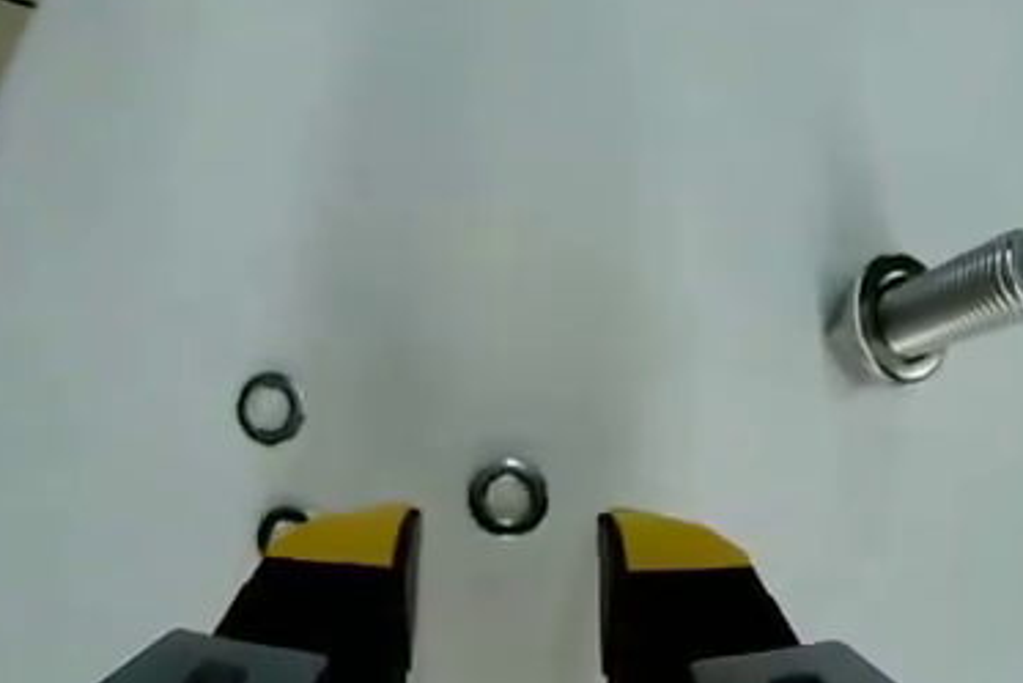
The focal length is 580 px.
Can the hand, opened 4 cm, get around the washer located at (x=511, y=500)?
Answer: Yes.
